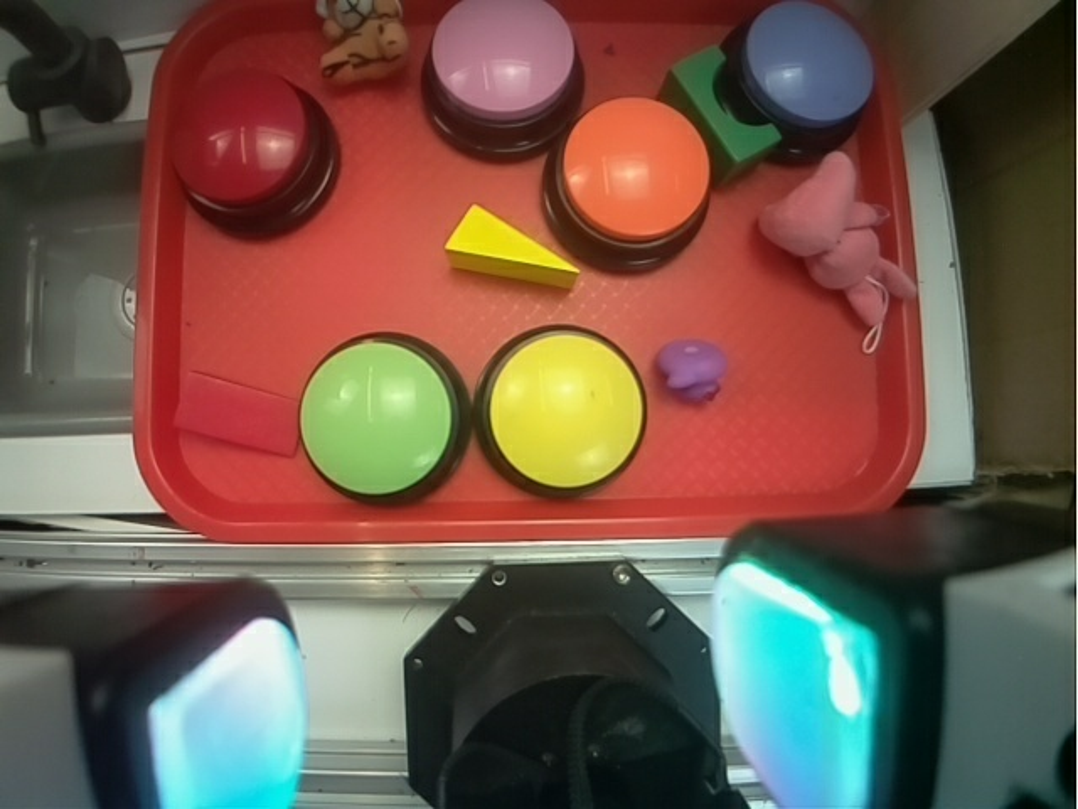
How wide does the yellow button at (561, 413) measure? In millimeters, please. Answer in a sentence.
Width-wise, the yellow button at (561, 413) comes in at 82mm.
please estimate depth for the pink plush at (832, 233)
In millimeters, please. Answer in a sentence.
The range from the camera to the pink plush at (832, 233) is 259mm.
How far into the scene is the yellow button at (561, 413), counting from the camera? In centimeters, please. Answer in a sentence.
The yellow button at (561, 413) lies at roughly 25.7cm from the camera.
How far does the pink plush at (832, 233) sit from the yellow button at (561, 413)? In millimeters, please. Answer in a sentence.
The 3D distance between the yellow button at (561, 413) and the pink plush at (832, 233) comes to 157mm.
